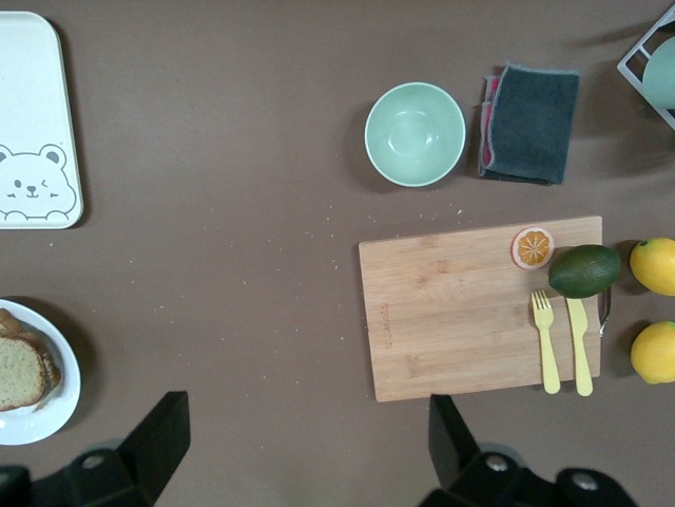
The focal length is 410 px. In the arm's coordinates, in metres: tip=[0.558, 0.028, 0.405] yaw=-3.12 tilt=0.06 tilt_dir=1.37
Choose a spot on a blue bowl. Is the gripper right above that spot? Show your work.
Blue bowl: at (416, 129)
Where the gripper would land: (333, 246)
Offset right in the image ≈ 0.108 m
Offset up in the image ≈ 0.153 m
Image right, in the arm's axes = (cos(yaw), sin(yaw)) = (cos(-3.12), sin(-3.12)) = (-1.000, -0.022)
Image up, in the arm's axes = (-sin(yaw), cos(yaw)) = (0.022, -1.000)
Move = offset right · image right + offset up · image up = 0.108 · (-1.000, -0.022) + 0.153 · (0.022, -1.000) = (-0.105, -0.155) m
New position = tip + move = (0.558, 0.028) + (-0.105, -0.155) = (0.453, -0.127) m
Length of the move = √((-0.105)² + (-0.155)²) = 0.187 m
Lined up (within 0.02 m)? 0.187 ≥ 0.02, so no
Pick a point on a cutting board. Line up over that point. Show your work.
Cutting board: at (454, 332)
Where the gripper would land: (333, 246)
Offset right in the image ≈ 0.169 m
Offset up in the image ≈ -0.123 m
Image right, in the arm's axes = (cos(yaw), sin(yaw)) = (cos(-3.12), sin(-3.12)) = (-1.000, -0.022)
Image up, in the arm's axes = (-sin(yaw), cos(yaw)) = (0.022, -1.000)
Move = offset right · image right + offset up · image up = 0.169 · (-1.000, -0.022) + (-0.123) · (0.022, -1.000) = (-0.172, 0.119) m
New position = tip + move = (0.558, 0.028) + (-0.172, 0.119) = (0.386, 0.147) m
Length of the move = √((-0.172)² + 0.119²) = 0.209 m
Lined up to begin with (within 0.02 m)? 0.209 ≥ 0.02, so no
